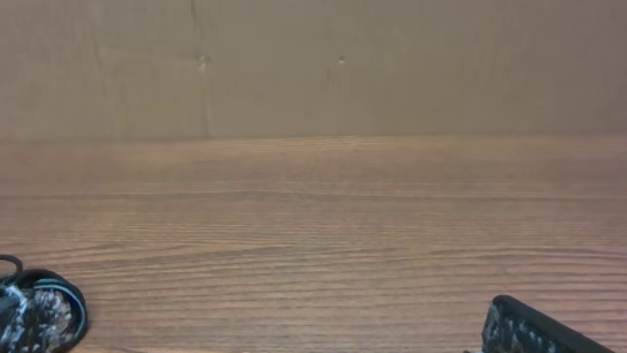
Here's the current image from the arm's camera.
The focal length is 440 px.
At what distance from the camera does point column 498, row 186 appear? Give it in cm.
50.6 centimeters

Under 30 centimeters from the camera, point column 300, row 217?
nope

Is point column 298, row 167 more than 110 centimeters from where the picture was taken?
nope

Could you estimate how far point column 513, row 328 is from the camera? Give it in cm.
8.9 centimeters

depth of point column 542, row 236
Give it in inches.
16.7 inches

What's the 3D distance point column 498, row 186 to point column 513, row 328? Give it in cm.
44.9 centimeters

